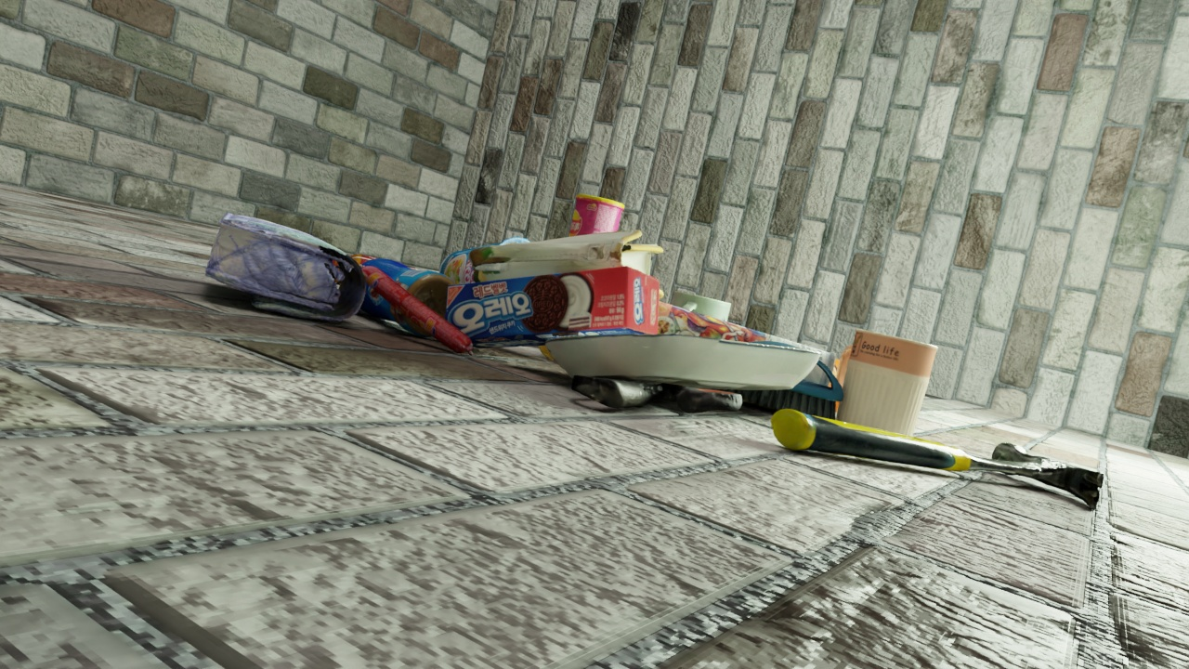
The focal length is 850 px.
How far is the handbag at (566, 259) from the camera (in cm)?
81.3
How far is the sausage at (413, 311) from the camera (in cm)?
78.6
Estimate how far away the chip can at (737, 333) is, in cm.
96.6
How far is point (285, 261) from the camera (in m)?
0.78
